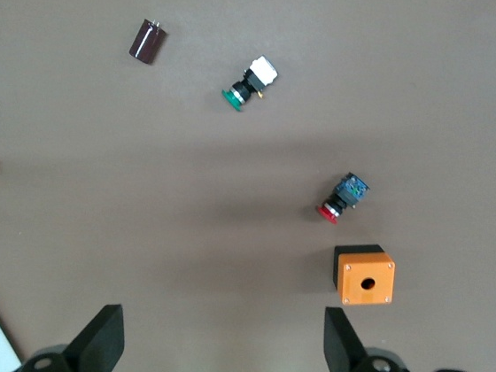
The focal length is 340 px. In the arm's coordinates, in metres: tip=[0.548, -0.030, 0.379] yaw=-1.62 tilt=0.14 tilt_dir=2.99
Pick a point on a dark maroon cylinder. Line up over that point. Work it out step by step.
Dark maroon cylinder: at (150, 39)
Where the gripper would land: (243, 165)
Error right in the picture ≈ -0.121 m
Error up in the picture ≈ 0.180 m
Picture right, in the arm's axes = (cos(yaw), sin(yaw)) = (cos(-1.62), sin(-1.62)) = (-0.049, -0.999)
Picture up, in the arm's axes = (-sin(yaw), cos(yaw)) = (0.999, -0.049)
Move = error right × picture right + error up × picture up = -0.121 × (-0.049, -0.999) + 0.180 × (0.999, -0.049) = (0.186, 0.112) m
Goal = tip + move = (0.548, -0.030) + (0.186, 0.112) = (0.734, 0.082) m
Length of the move = √(0.186² + 0.112²) = 0.217 m
Lined up before the move (within 0.02 m)? 0.217 ≥ 0.02, so no
